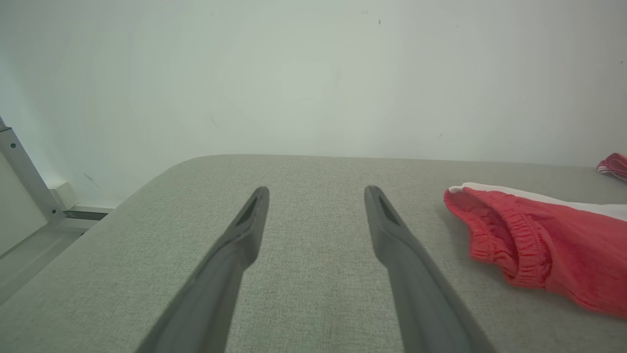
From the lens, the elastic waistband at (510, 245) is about 221 mm away.
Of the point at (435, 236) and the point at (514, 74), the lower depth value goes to the point at (435, 236).
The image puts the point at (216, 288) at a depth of 64 mm.
